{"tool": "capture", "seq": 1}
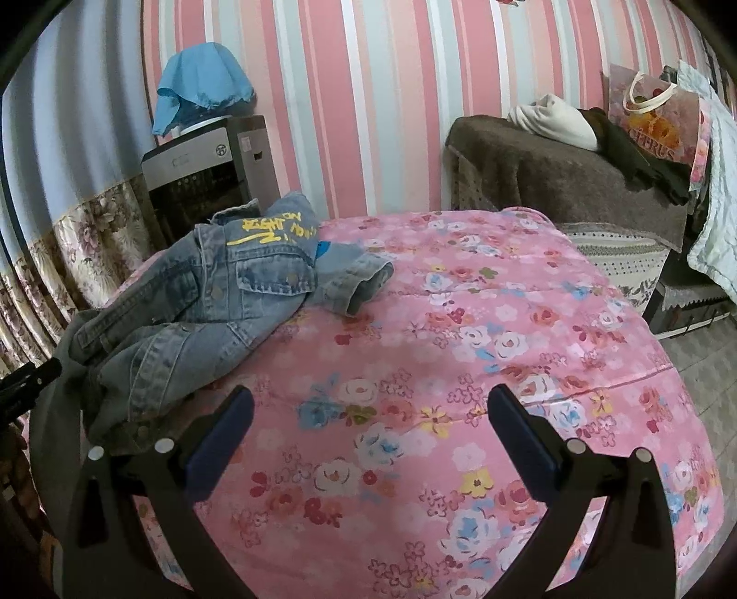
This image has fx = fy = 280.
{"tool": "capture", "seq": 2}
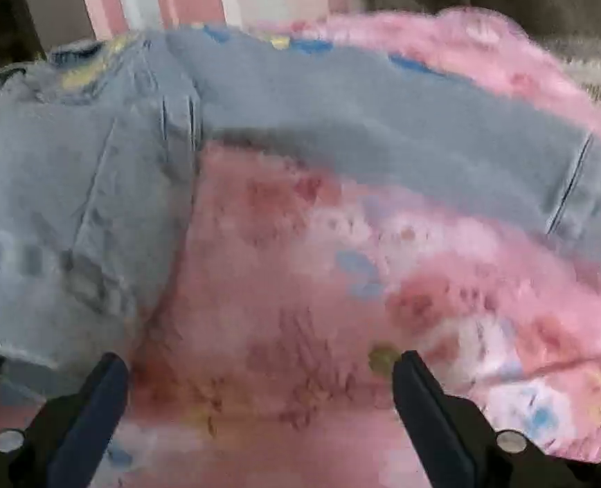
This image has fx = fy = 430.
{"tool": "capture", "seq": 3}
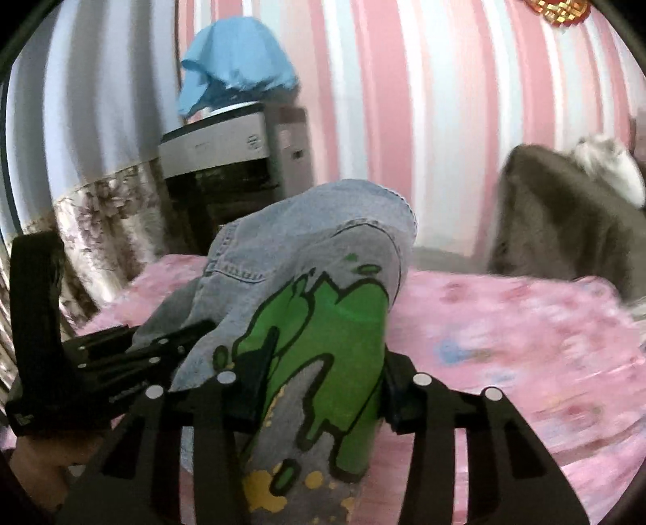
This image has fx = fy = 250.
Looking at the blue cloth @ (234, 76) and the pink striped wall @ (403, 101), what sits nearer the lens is the blue cloth.
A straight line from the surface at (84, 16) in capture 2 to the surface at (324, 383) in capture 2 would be 1.02 m long.
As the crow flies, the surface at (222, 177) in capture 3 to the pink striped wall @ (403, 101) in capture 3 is 0.56 m.
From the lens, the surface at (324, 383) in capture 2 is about 0.16 m away.
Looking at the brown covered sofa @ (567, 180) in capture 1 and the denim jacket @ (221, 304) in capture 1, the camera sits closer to the denim jacket.
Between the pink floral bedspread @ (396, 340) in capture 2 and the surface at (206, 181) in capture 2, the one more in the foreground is the pink floral bedspread @ (396, 340) in capture 2.
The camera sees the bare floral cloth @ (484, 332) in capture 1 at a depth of 0.28 m.
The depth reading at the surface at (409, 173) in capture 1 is 0.95 m.
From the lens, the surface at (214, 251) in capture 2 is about 0.21 m away.
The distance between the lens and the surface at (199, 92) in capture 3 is 0.51 m.
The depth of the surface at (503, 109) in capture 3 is 0.49 m.
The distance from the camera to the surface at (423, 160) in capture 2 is 0.23 m.
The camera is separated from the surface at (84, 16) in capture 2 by 0.80 m.
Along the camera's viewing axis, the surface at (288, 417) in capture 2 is 0.15 m out.
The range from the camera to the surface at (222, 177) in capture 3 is 0.53 m.
